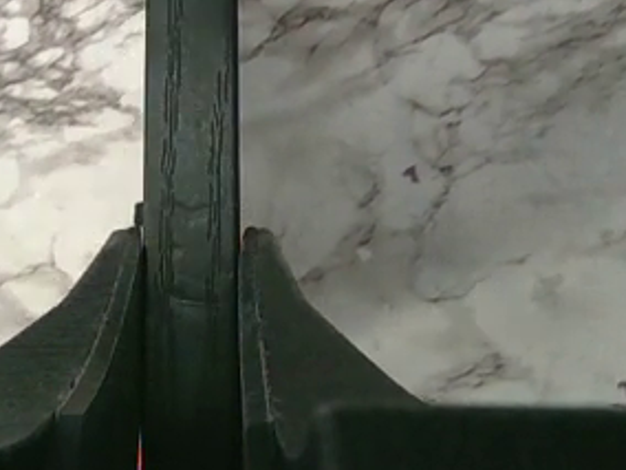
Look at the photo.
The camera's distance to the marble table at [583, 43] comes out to 40.9 cm.
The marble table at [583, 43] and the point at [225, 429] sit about 34.0 cm from each other.
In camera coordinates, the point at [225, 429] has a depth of 12.1 cm.
